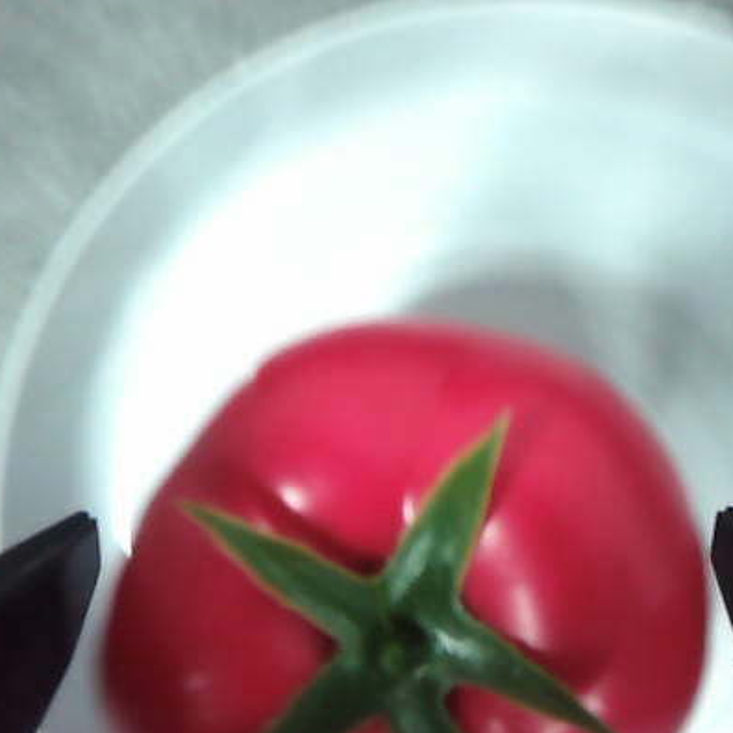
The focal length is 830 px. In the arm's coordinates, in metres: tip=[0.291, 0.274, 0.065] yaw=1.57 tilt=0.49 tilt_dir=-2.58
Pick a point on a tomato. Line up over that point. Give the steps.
Tomato: pixel (404, 519)
Where the gripper would land: (411, 536)
Gap right in the image ~ 0.006 m
Gap up in the image ~ 0.007 m
Image right, in the arm's axes = (cos(yaw), sin(yaw)) = (cos(1.57), sin(1.57)) = (0.001, 1.000)
Image up, in the arm's axes = (-sin(yaw), cos(yaw)) = (-1.000, 0.001)
Move = gap right * image right + gap up * image up = 0.006 * (0.001, 1.000) + 0.007 * (-1.000, 0.001) = (-0.007, 0.006) m
Goal = tip + move = (0.291, 0.274) + (-0.007, 0.006) = (0.284, 0.280) m
Length of the move = sqrt((-0.007)**2 + 0.006**2) = 0.009 m
Lined up before the move (within 0.02 m)? 0.009 < 0.02, so yes
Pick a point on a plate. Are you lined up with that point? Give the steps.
Plate: pixel (356, 191)
Where the gripper would land: (411, 536)
Gap right in the image ~ -0.019 m
Gap up in the image ~ 0.058 m
Image right, in the arm's axes = (cos(yaw), sin(yaw)) = (cos(1.57), sin(1.57)) = (0.001, 1.000)
Image up, in the arm's axes = (-sin(yaw), cos(yaw)) = (-1.000, 0.001)
Move = gap right * image right + gap up * image up = -0.019 * (0.001, 1.000) + 0.058 * (-1.000, 0.001) = (-0.058, -0.019) m
Goal = tip + move = (0.291, 0.274) + (-0.058, -0.019) = (0.233, 0.255) m
Length of the move = sqrt((-0.058)**2 + (-0.019)**2) = 0.061 m
Lined up (within 0.02 m)? 0.061 >= 0.02, so no
